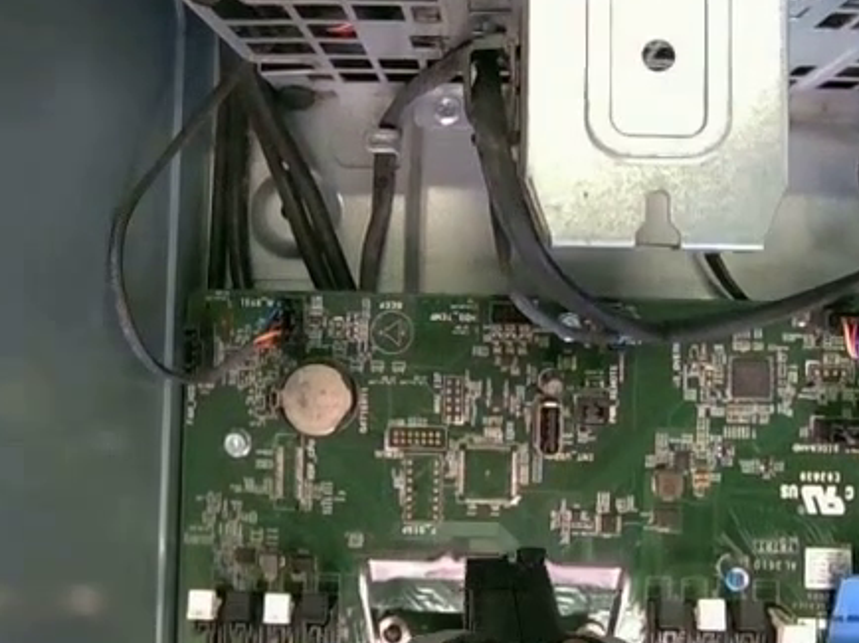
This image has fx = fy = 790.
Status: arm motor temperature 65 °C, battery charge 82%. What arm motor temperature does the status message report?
65 °C
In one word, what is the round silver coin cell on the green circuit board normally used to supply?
Power
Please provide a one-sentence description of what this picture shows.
The picture shows the inside of a computer case, with a green circuit board, a round silver coin battery, dark cables and metal brackets.
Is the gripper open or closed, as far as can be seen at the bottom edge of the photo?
It appears closed.
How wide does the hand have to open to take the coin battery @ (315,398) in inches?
0.8
